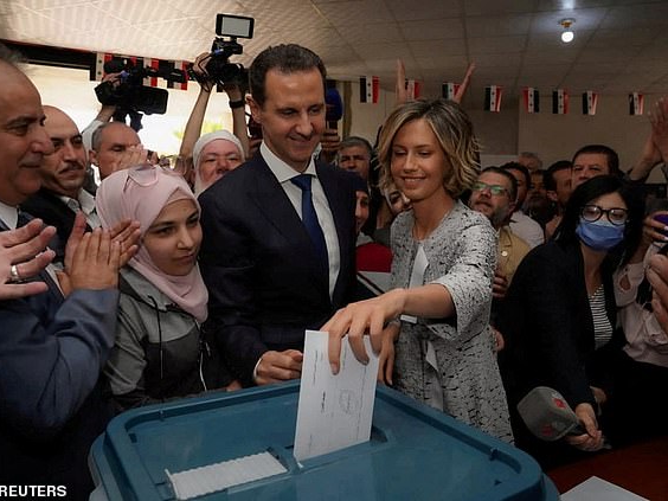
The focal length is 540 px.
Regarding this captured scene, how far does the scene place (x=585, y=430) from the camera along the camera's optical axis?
1.55m

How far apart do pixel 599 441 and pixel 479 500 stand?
3.61ft

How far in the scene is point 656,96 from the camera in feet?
31.3

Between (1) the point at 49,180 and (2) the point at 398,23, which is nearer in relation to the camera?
(1) the point at 49,180

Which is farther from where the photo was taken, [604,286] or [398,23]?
[398,23]

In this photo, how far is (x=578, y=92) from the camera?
384 inches

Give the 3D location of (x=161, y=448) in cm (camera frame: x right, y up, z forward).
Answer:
(-25, -29, 77)

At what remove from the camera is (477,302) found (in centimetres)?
110

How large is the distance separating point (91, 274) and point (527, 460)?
877 millimetres

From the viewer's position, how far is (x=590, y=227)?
199 centimetres

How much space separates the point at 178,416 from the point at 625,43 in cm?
709

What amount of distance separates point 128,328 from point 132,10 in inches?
192

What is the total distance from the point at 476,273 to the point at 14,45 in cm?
711

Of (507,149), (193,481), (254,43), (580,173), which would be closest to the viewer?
(193,481)

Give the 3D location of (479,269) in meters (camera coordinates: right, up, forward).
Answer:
(0.32, -0.04, 1.18)

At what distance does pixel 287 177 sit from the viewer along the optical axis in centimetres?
150

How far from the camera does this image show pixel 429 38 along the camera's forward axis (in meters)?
6.19

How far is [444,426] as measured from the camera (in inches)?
32.4

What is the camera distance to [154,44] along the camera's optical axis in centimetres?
638

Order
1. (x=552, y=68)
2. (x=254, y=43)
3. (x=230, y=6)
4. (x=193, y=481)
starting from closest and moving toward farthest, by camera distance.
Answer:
(x=193, y=481), (x=230, y=6), (x=254, y=43), (x=552, y=68)

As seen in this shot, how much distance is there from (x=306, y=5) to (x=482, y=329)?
451 cm

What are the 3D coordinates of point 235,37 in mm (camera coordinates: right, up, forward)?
(-571, 1231, 3089)

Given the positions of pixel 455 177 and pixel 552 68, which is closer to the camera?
pixel 455 177
